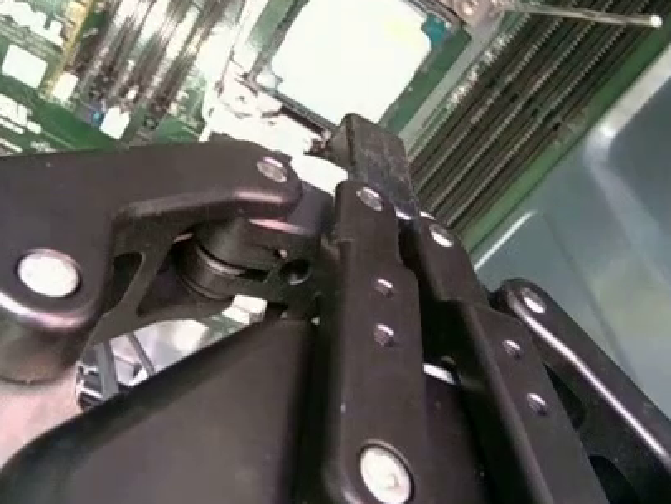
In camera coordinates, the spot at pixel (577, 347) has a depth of 11.5 cm.
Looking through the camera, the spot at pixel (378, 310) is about 8.8 cm away.
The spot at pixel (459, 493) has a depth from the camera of 7.6 cm.
